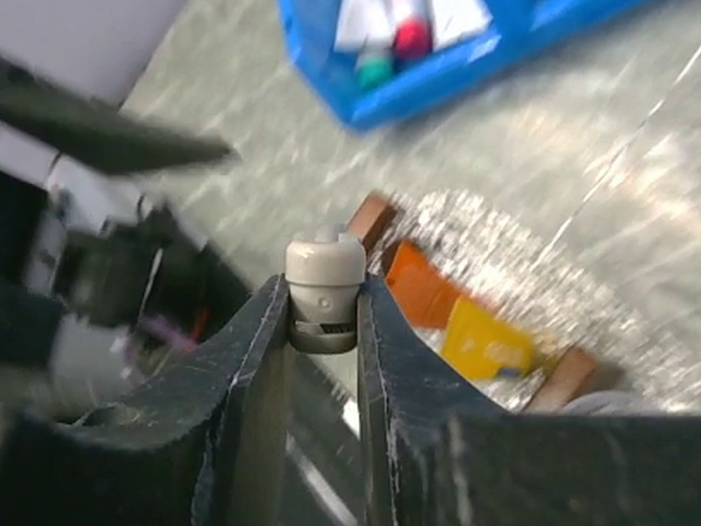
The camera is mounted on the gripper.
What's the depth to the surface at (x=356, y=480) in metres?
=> Looking through the camera, the surface at (x=356, y=480) is about 0.536 metres away.
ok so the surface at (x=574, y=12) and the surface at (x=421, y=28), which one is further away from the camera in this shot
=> For the surface at (x=574, y=12) versus the surface at (x=421, y=28), the deeper object is the surface at (x=421, y=28).
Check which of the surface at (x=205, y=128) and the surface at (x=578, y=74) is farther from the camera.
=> Of the surface at (x=205, y=128) and the surface at (x=578, y=74), the one with the larger depth is the surface at (x=205, y=128).
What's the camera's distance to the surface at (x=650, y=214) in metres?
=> Seen from the camera, the surface at (x=650, y=214) lies at a depth of 0.452 metres.
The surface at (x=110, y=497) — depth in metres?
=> Judging by eye, the surface at (x=110, y=497) is 0.046 metres from the camera.
